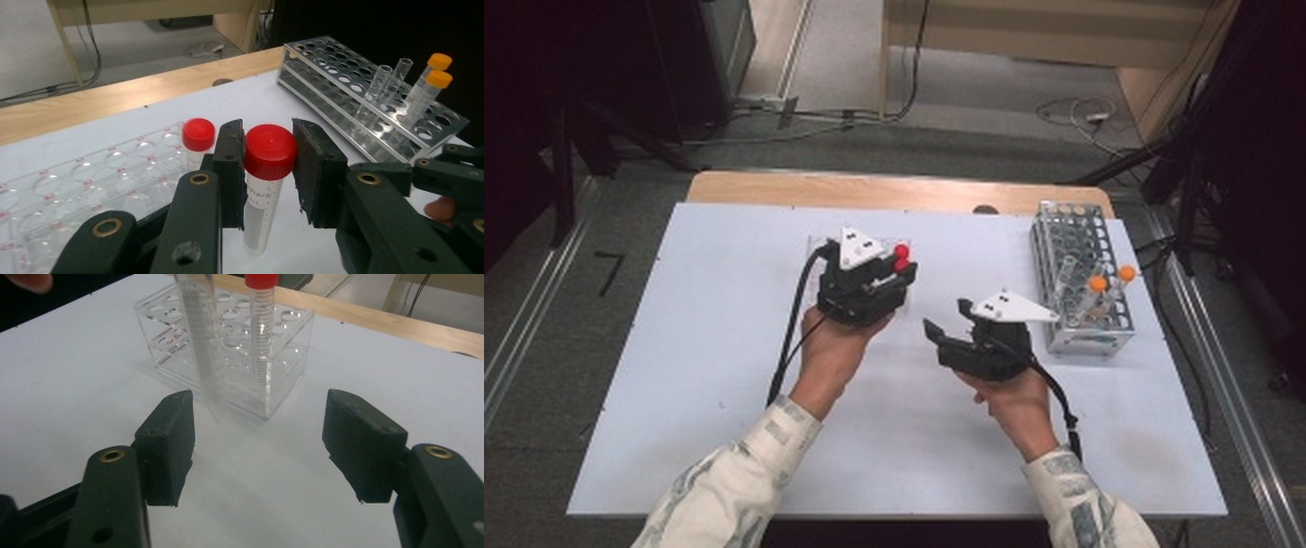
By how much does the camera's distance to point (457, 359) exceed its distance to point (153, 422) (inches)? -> Around 7.8 in, I think.
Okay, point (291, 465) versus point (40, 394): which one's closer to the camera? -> Point (291, 465) is nearer.
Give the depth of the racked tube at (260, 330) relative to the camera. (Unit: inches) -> Estimated at 7.0 in.
